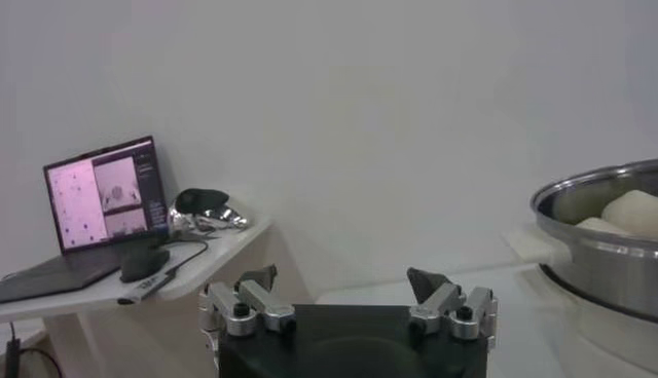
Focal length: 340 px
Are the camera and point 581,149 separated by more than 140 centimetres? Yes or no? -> no
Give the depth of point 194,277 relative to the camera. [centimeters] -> 50.3 centimetres
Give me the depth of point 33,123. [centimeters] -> 89.8 centimetres
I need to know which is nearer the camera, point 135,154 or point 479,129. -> point 479,129
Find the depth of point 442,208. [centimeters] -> 73.0 centimetres
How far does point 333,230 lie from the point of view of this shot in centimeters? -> 78.8 centimetres
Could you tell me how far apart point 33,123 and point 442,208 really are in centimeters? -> 107.5 centimetres
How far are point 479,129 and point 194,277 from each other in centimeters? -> 59.7 centimetres
